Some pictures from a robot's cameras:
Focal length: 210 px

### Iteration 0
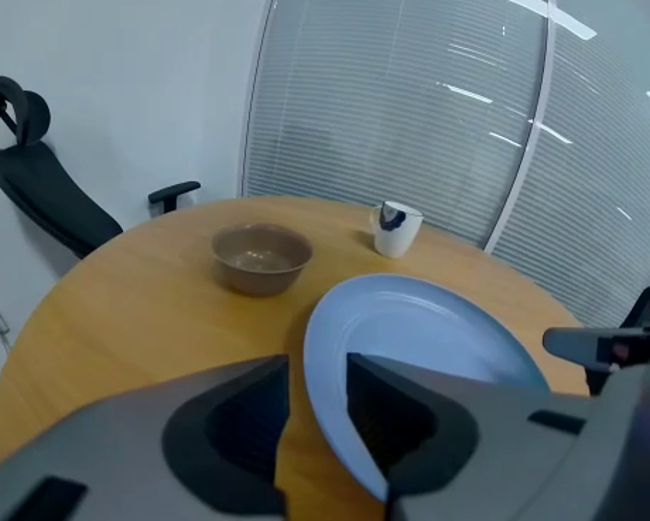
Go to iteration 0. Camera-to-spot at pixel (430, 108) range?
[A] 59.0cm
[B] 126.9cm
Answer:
[A] 59.0cm

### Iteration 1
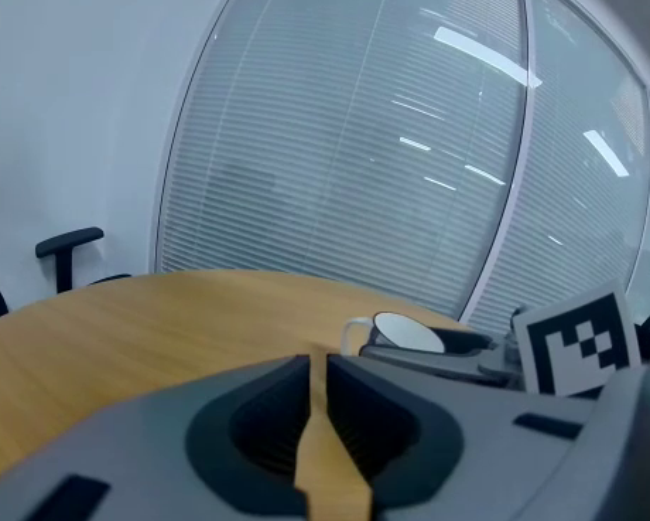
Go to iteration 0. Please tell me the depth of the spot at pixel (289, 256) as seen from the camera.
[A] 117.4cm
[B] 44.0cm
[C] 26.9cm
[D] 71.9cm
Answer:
[C] 26.9cm
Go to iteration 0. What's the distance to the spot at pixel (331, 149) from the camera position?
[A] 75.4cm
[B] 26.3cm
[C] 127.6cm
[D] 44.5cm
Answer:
[A] 75.4cm
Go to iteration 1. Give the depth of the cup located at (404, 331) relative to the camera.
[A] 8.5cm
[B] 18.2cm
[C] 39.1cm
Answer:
[B] 18.2cm
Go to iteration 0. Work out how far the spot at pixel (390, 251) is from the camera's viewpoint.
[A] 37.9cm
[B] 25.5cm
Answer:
[A] 37.9cm
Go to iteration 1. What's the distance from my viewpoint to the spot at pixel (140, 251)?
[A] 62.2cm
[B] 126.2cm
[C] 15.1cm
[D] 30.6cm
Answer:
[A] 62.2cm
